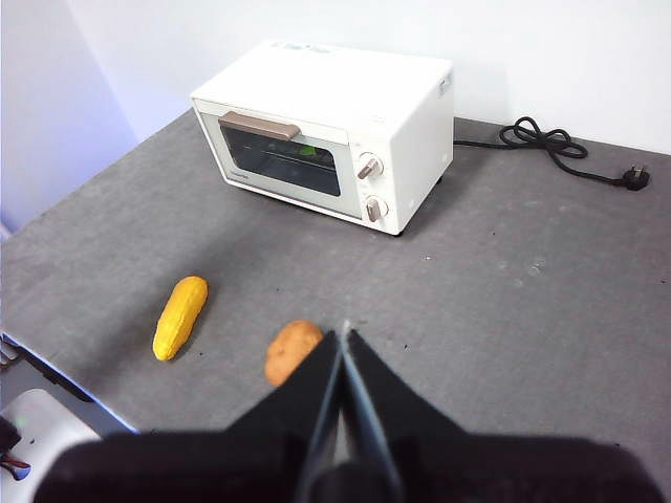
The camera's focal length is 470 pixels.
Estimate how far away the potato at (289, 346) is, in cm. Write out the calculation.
Physical span ~ 8.6 cm
Endpoints: (265, 375), (311, 322)
Span in the image = sqrt((311 - 265)**2 + (375 - 322)**2) = 70 px
Depth = focal length * physical span / span in the image = 470 * 8.6 / 70 = 57.7 cm
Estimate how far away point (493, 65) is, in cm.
83.1
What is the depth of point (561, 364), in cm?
56.1
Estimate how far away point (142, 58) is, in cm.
134.8
